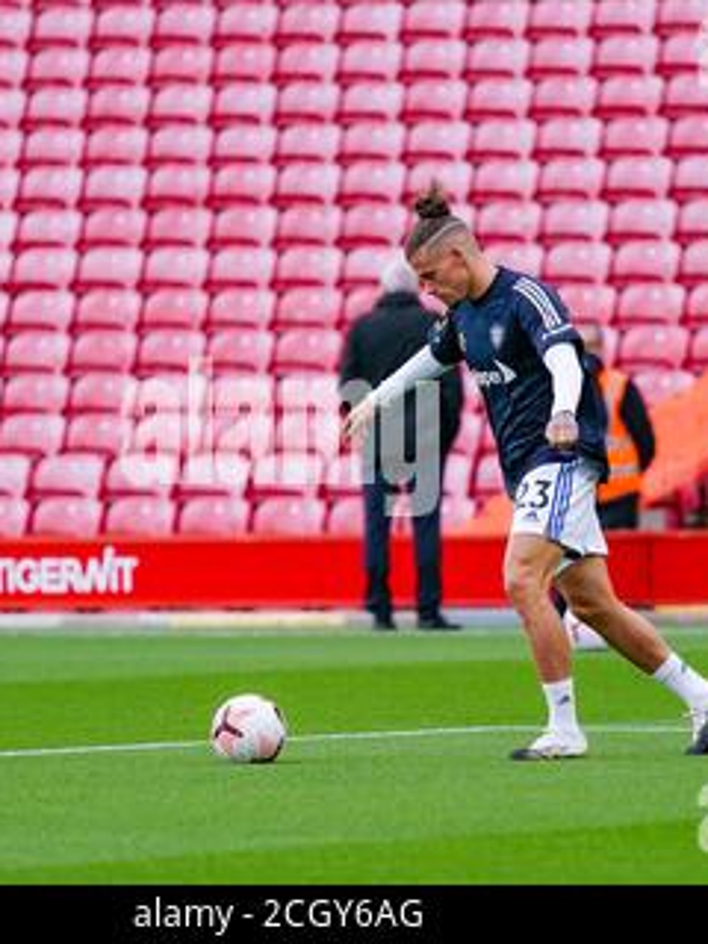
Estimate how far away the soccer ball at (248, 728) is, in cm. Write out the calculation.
Edges: (210, 728), (287, 728)
Real size ≈ 28.3 cm
Apparent size = 287 - 210 = 77 px
Focal length ≈ 3340 px
Depth = focal length * real size / apparent size = 3340 * 28.3 / 77 = 1227.6 cm
